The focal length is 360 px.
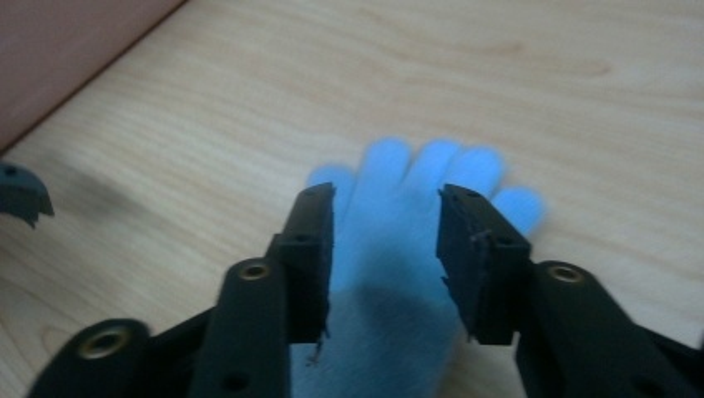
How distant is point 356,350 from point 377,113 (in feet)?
0.388

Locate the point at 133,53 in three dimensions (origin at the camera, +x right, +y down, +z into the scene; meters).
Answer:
(-0.138, -0.092, 0.227)

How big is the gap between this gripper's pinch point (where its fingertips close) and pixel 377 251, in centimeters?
1.1

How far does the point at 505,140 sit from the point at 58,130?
234mm

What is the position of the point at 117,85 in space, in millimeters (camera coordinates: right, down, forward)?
(-139, -67, 212)

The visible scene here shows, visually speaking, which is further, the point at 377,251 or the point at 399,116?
the point at 399,116

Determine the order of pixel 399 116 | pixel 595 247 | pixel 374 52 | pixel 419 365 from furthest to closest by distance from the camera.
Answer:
pixel 374 52 → pixel 399 116 → pixel 595 247 → pixel 419 365

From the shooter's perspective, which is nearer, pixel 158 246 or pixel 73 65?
pixel 158 246

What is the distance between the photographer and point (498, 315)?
0.073 meters

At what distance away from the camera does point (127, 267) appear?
149 millimetres

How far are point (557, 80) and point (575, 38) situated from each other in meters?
0.034

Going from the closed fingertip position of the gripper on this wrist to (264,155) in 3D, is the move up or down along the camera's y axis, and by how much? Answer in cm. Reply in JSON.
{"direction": "up", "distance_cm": 2.7}

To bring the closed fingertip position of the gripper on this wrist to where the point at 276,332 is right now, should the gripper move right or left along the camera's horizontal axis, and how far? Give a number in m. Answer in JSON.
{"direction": "left", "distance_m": 0.020}

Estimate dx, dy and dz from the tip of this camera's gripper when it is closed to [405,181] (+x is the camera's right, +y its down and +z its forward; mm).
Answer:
(11, -13, 22)

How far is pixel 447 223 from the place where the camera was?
0.293 ft

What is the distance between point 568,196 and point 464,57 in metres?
0.092

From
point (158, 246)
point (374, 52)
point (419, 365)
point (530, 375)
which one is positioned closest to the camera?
point (530, 375)

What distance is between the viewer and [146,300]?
0.141 meters

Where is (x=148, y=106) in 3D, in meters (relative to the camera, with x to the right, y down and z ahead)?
(-0.113, -0.051, 0.199)

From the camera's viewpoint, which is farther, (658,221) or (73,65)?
(73,65)

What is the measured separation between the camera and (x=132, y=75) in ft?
0.707

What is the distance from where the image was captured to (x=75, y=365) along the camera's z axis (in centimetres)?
4.9

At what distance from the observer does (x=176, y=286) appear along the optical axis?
0.142 metres

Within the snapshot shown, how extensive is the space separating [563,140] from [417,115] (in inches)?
2.55

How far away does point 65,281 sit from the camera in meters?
0.149

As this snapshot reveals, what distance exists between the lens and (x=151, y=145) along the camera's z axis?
184 millimetres

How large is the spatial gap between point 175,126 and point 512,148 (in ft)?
0.547
